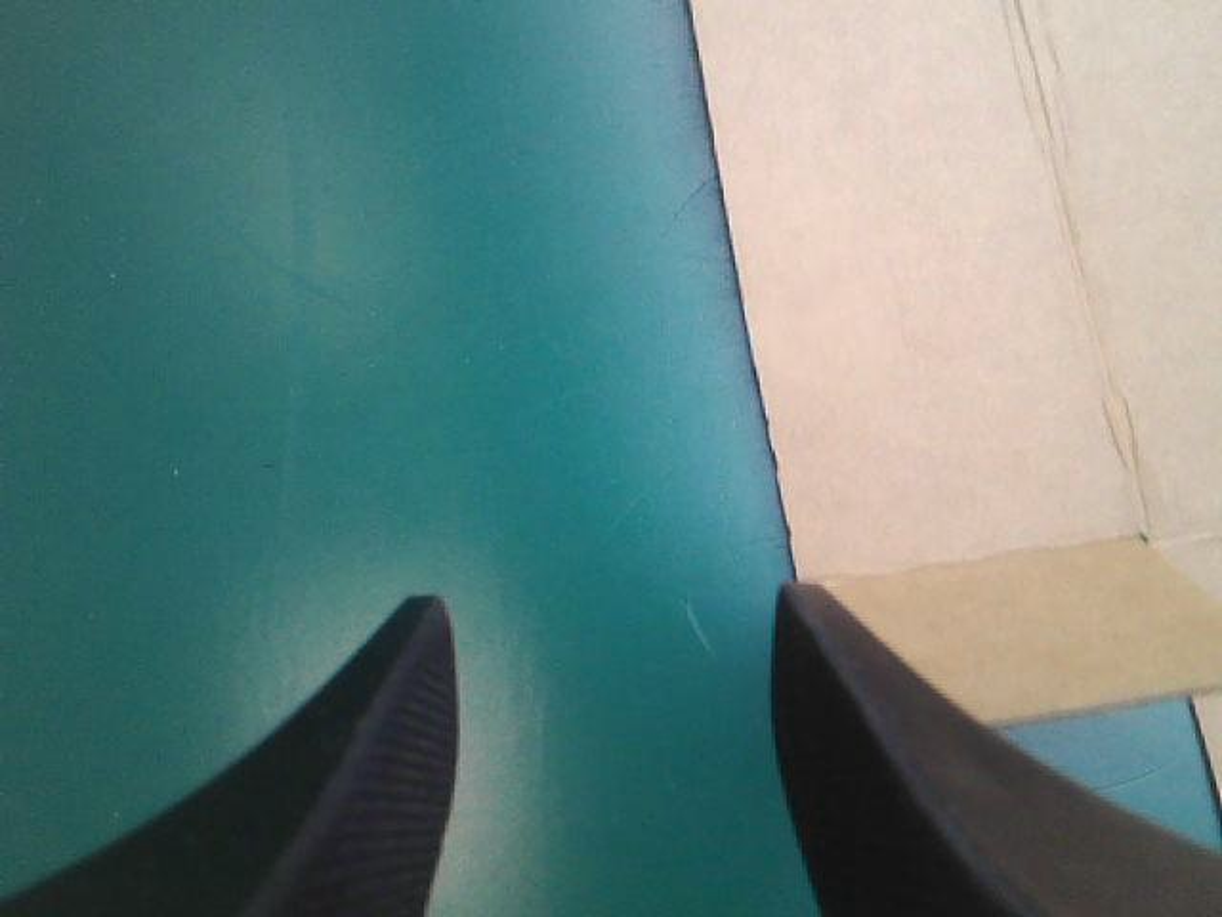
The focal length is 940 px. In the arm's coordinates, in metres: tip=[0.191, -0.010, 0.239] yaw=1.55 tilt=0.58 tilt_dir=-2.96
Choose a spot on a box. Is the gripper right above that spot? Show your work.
Box: at (919, 230)
Where the gripper would land: (685, 625)
Error right in the picture ≈ 0.079 m
Error up in the picture ≈ 0.119 m
Picture right, in the arm's axes = (cos(yaw), sin(yaw)) = (cos(1.55), sin(1.55)) = (0.021, 1.000)
Picture up, in the arm's axes = (-sin(yaw), cos(yaw)) = (-1.000, 0.021)
Move = error right × picture right + error up × picture up = 0.079 × (0.021, 1.000) + 0.119 × (-1.000, 0.021) = (-0.117, 0.081) m
Goal = tip + move = (0.191, -0.010) + (-0.117, 0.081) = (0.074, 0.071) m
Distance to move = √((-0.117)² + 0.081²) = 0.142 m
Lined up (within 0.02 m)? 0.142 ≥ 0.02, so no
